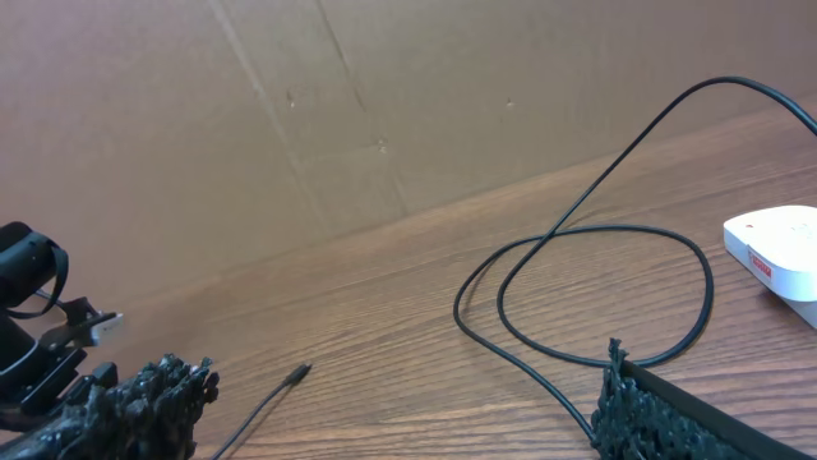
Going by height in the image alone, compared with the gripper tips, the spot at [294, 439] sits lower.
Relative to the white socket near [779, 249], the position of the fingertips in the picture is lower.
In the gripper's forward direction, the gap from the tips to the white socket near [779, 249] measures 6 in.
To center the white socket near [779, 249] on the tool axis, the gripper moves 9 in to the right and 2 in down.
